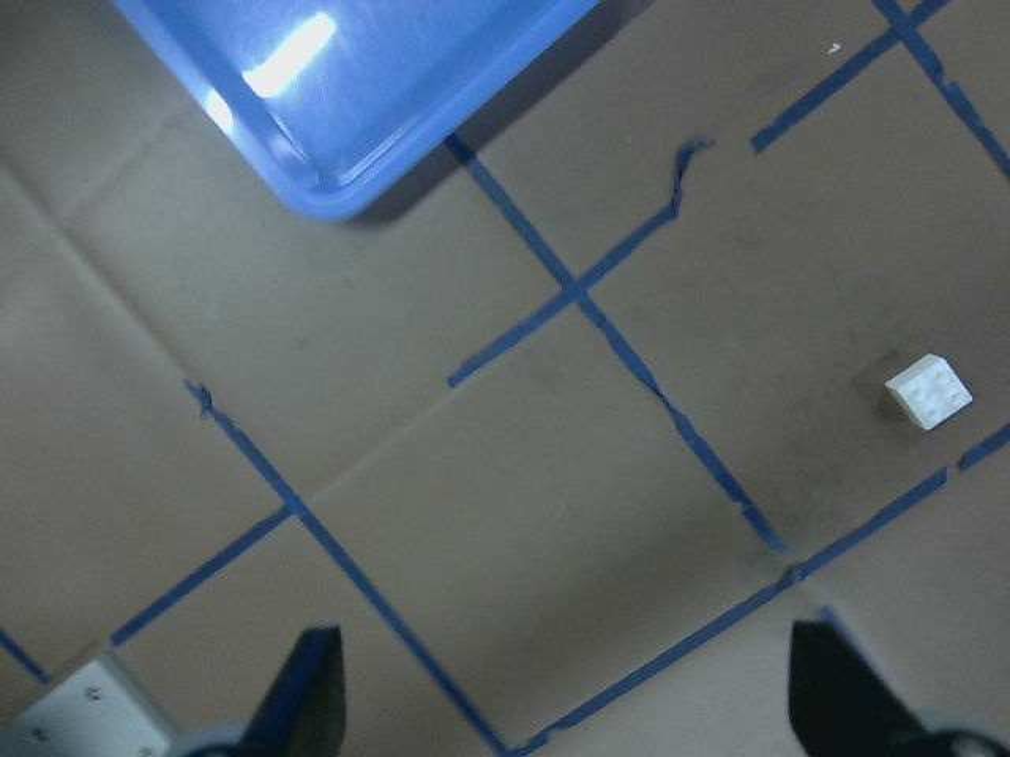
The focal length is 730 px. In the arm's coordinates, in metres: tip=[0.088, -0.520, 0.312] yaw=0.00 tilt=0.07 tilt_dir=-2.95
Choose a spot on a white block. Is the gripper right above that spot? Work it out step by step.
White block: pixel (931, 393)
Spot straight below the gripper: (564, 406)
Gap right in the picture ≈ 0.216 m
Gap up in the picture ≈ 0.009 m
Picture right, in the arm's axes = (cos(yaw), sin(yaw)) = (cos(0.00), sin(0.00)) = (1.000, 0.000)
Picture up, in the arm's axes = (-sin(yaw), cos(yaw)) = (0.000, 1.000)
Move = gap right × picture right + gap up × picture up = 0.216 × (1.000, 0.000) + 0.009 × (0.000, 1.000) = (0.216, 0.009) m
New position = tip + move = (0.088, -0.520) + (0.216, 0.009) = (0.304, -0.511) m
Length of the move = √(0.216² + 0.009²) = 0.216 m
Lined up (within 0.02 m)? 0.216 ≥ 0.02, so no
